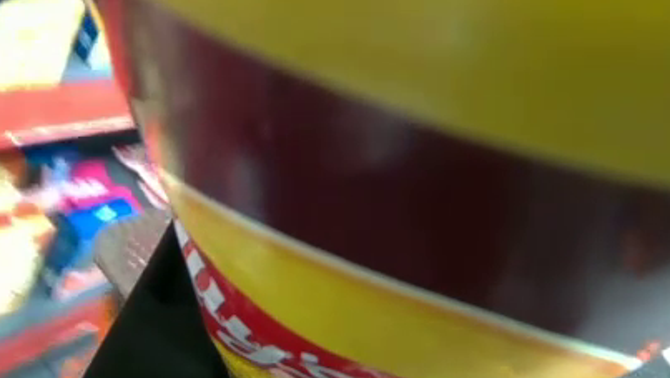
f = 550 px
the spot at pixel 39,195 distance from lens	739 mm.
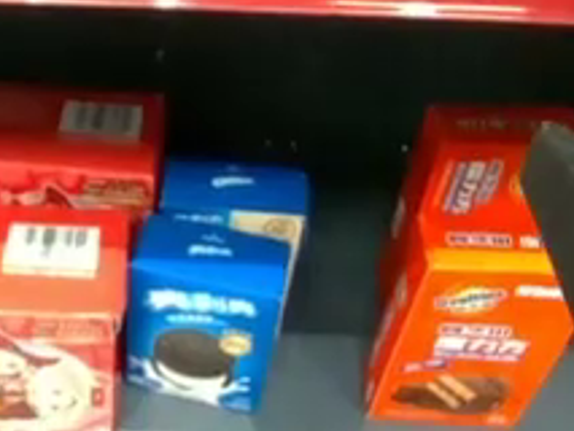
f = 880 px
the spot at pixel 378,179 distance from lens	829 mm.
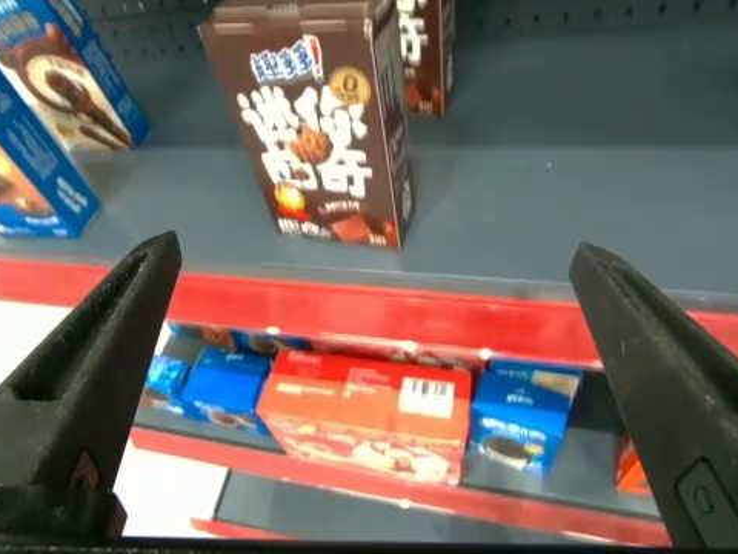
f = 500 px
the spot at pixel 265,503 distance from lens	1058 mm.
